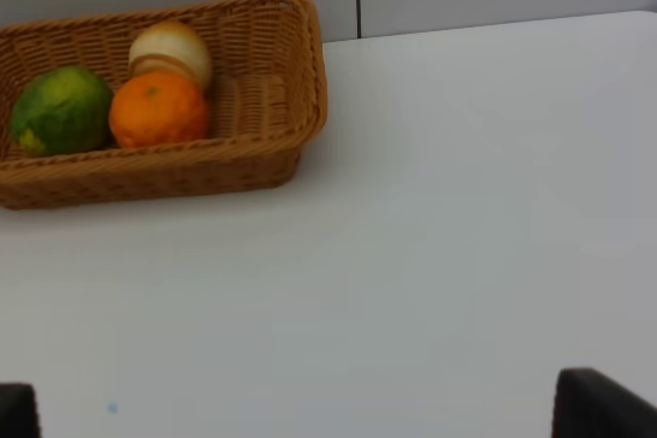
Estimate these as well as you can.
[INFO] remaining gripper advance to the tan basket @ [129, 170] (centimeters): 37
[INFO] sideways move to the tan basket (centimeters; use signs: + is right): -10
